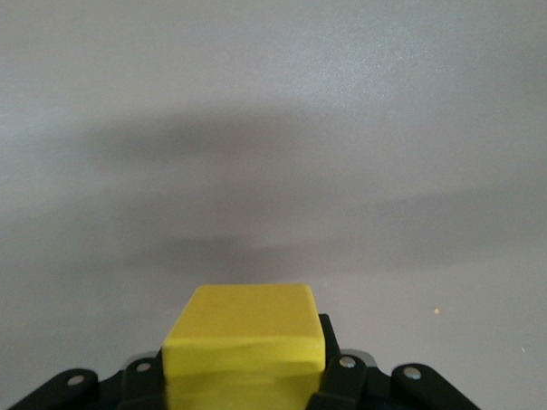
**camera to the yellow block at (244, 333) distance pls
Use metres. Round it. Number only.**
0.11

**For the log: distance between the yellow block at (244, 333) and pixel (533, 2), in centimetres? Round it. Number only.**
26

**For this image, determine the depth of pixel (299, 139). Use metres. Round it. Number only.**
0.23

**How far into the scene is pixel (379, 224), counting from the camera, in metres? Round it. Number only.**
0.25

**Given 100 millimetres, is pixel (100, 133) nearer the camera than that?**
Nope

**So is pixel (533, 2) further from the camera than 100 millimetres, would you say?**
Yep

